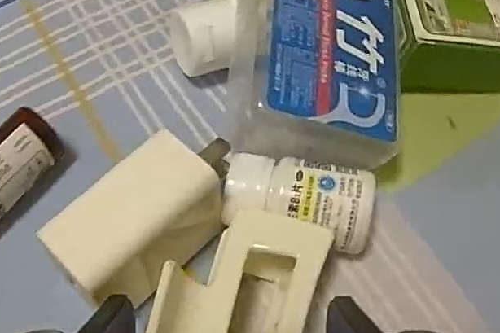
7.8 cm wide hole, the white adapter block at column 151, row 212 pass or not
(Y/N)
Y
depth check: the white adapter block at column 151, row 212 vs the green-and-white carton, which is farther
the green-and-white carton
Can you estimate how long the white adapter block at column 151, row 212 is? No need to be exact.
around 5 cm
